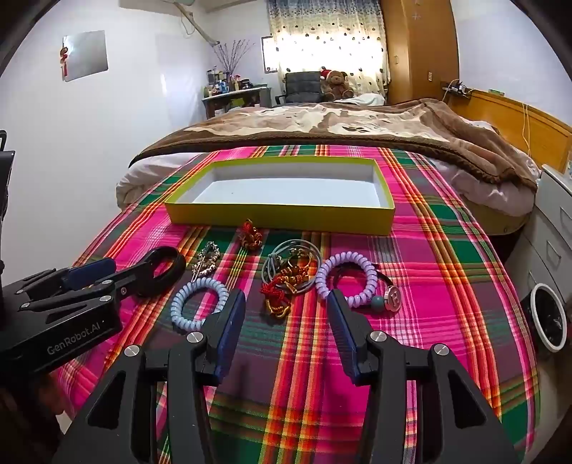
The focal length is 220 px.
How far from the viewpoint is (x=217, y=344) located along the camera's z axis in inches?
2.86

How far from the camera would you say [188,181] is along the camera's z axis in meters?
0.307

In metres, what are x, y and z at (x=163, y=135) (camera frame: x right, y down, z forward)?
(-1.098, -0.951, 1.615)

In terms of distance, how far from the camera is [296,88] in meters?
2.127

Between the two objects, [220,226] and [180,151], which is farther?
[180,151]

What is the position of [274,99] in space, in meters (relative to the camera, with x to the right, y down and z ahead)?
(-0.124, -1.715, 2.296)

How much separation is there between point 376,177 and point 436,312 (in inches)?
8.15

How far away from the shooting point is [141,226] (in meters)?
0.283

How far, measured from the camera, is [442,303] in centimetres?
14.5

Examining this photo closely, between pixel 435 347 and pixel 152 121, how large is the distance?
210.2 cm

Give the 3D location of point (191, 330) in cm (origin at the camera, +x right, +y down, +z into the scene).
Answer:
(-7.1, 7.0, 14.8)

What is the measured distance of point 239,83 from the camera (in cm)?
217.9

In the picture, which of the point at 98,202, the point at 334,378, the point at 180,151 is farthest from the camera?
the point at 98,202

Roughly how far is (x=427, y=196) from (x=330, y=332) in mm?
255

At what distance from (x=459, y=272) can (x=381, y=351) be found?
17.1 centimetres

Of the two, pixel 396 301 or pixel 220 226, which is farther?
pixel 220 226

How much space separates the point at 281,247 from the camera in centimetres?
19.8

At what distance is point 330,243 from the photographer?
0.217 m

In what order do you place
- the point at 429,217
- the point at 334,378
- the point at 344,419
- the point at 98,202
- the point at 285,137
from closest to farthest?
the point at 344,419, the point at 334,378, the point at 429,217, the point at 285,137, the point at 98,202

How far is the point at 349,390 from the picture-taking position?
10.9cm

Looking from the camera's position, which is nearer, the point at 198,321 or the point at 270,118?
the point at 198,321

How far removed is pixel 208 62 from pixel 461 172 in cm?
295.3

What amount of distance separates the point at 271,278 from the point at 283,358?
70 mm
